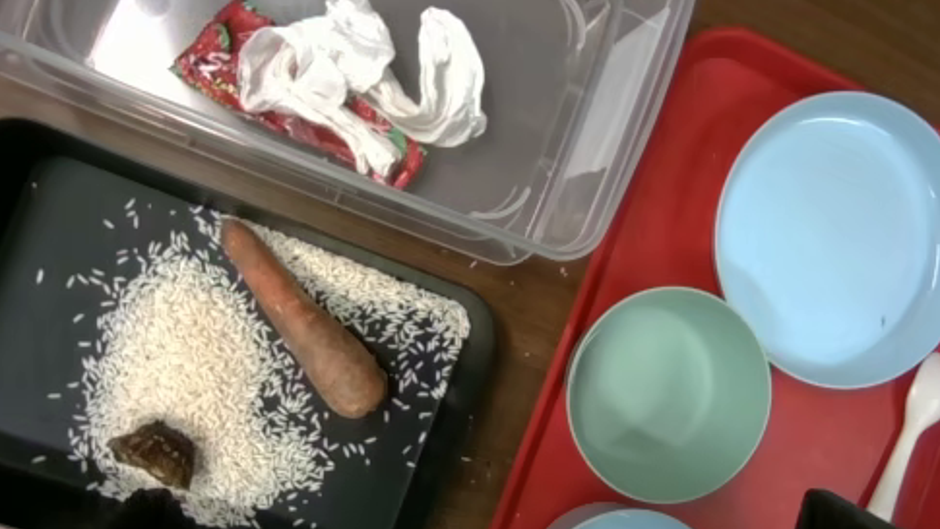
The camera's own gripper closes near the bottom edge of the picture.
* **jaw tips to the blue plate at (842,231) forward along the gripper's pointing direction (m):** 0.313
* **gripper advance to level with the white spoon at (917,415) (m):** 0.269
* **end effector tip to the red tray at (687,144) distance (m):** 0.342
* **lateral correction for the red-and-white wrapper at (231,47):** left
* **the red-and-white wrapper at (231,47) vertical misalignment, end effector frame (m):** 0.048 up
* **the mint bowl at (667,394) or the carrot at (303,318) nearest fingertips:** carrot
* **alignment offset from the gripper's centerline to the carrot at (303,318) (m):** 0.099 left, 0.080 down
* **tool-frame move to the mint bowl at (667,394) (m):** 0.107 right, 0.150 down, 0.253 forward
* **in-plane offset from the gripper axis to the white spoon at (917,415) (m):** 0.282 right, 0.179 down
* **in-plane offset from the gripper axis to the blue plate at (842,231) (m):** 0.225 right, 0.066 down
